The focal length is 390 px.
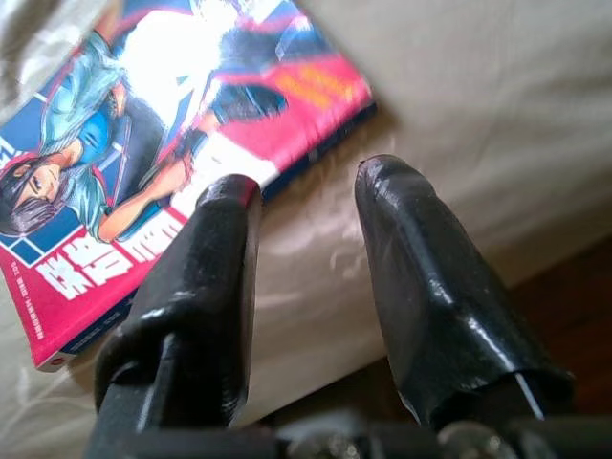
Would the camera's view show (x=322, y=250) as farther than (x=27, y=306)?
No

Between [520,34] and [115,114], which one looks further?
[115,114]

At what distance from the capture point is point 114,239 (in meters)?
0.19

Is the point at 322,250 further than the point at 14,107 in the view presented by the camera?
No

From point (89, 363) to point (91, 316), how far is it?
0.03 metres

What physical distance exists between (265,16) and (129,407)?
0.18m

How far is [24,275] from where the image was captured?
209mm

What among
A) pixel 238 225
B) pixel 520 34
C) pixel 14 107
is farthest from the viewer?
pixel 14 107

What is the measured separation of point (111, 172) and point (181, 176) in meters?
0.05

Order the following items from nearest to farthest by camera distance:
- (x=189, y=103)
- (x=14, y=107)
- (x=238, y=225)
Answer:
(x=238, y=225) < (x=189, y=103) < (x=14, y=107)

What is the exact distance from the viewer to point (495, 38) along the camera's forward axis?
15.1 centimetres

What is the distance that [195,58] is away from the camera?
19.7cm

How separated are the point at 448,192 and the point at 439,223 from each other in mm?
100

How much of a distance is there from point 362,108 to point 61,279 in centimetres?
17.6

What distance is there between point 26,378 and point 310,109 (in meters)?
0.20

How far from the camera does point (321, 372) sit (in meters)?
0.18

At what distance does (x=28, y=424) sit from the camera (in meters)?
0.20

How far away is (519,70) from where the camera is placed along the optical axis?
0.15 meters

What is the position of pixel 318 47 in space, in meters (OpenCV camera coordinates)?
(0.007, -0.082, 0.176)

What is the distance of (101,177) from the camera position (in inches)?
8.03

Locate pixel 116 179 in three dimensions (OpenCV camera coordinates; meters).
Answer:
(-0.098, -0.025, 0.200)

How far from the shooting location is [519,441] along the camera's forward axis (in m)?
0.05

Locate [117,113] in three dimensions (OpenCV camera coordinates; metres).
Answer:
(-0.102, -0.062, 0.209)
